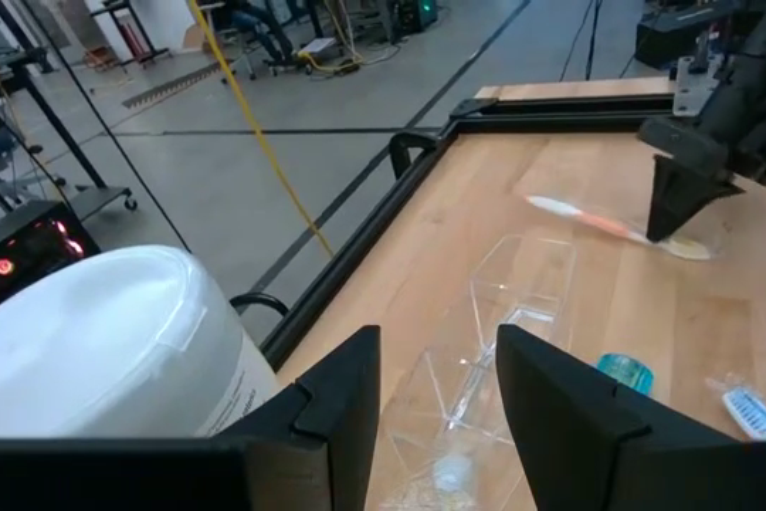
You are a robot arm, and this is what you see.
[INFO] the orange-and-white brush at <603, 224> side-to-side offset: Right: 0.198 m.
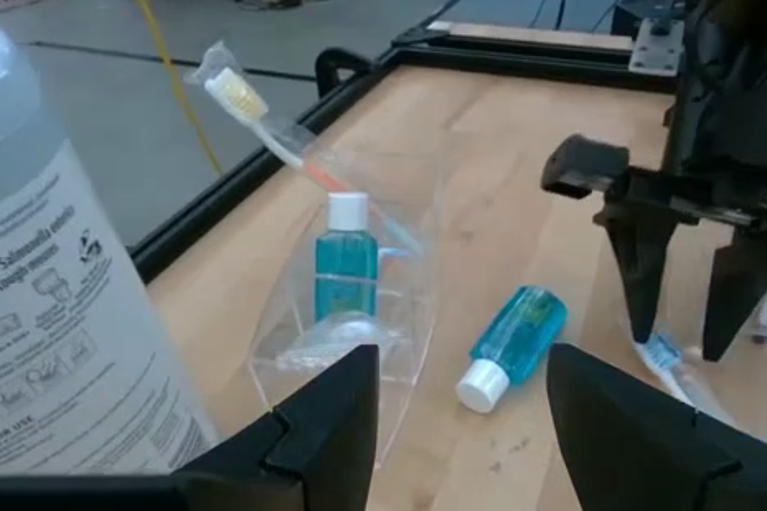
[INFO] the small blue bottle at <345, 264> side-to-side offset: Left: 0.048 m.
